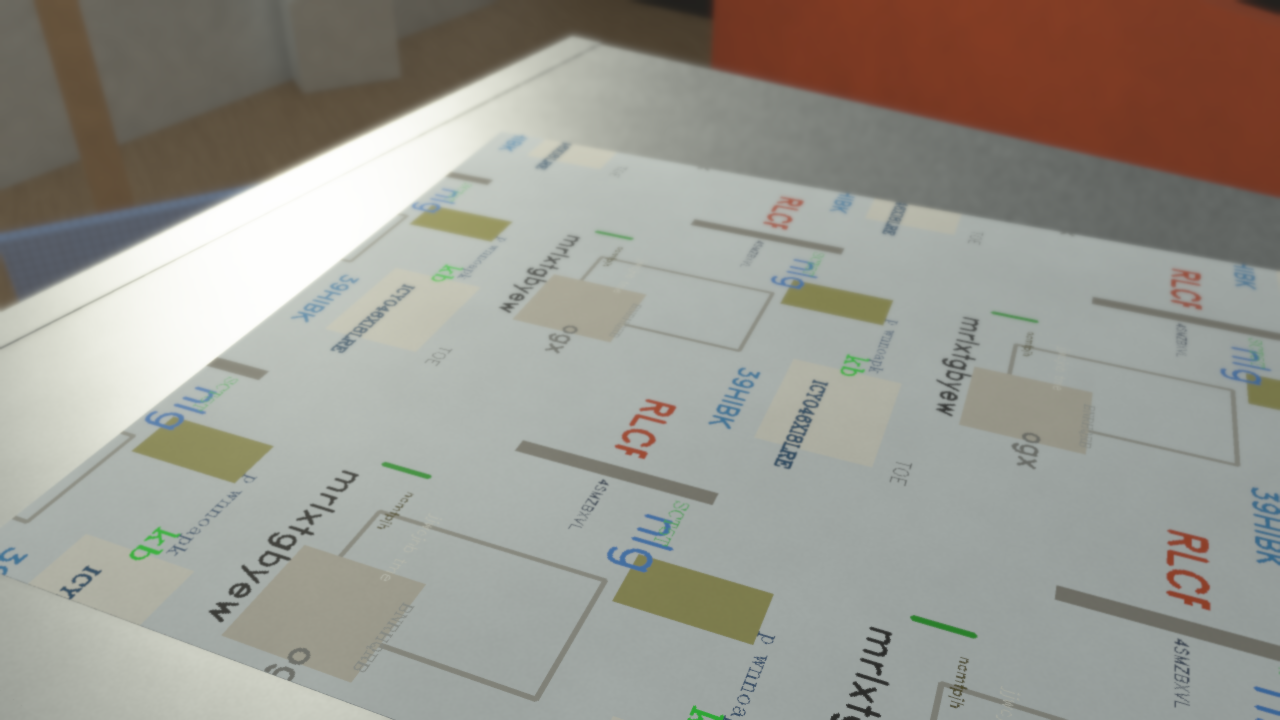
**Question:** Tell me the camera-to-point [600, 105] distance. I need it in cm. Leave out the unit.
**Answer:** 38.2

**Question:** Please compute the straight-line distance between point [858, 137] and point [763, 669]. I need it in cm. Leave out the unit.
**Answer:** 22.3

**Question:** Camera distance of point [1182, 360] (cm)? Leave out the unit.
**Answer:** 25.8

